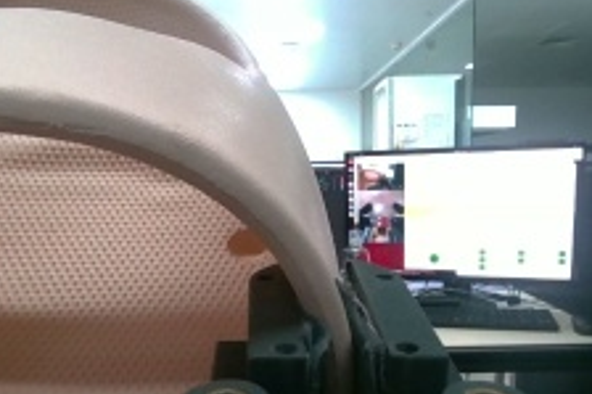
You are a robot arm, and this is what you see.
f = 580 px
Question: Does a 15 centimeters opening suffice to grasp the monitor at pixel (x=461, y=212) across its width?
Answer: No.

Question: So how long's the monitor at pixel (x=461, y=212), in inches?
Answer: It comes to about 22.5 inches.

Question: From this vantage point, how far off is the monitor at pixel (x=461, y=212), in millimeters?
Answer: Depth: 1537 millimeters.

